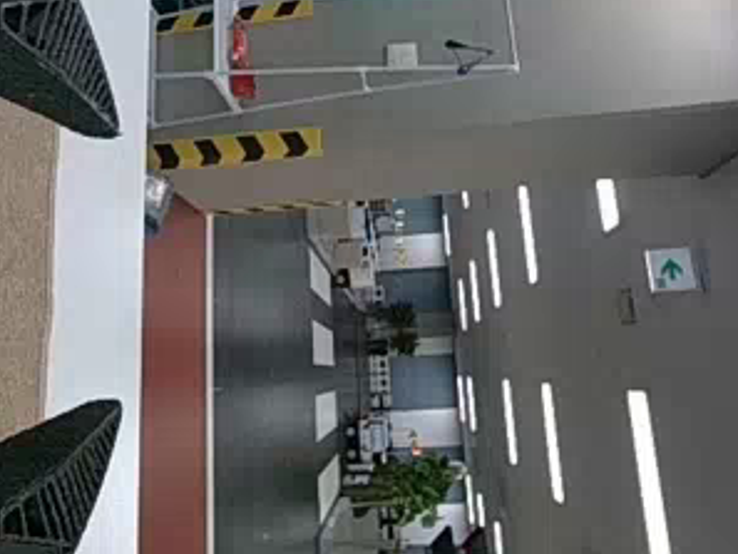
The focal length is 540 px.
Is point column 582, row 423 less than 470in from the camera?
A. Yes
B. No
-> A
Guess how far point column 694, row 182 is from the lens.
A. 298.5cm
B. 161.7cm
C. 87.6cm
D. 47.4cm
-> A
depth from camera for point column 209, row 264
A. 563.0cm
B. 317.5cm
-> B
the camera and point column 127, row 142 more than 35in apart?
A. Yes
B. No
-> B
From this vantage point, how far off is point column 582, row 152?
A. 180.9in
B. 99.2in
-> B
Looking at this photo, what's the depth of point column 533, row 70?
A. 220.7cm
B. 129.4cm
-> A
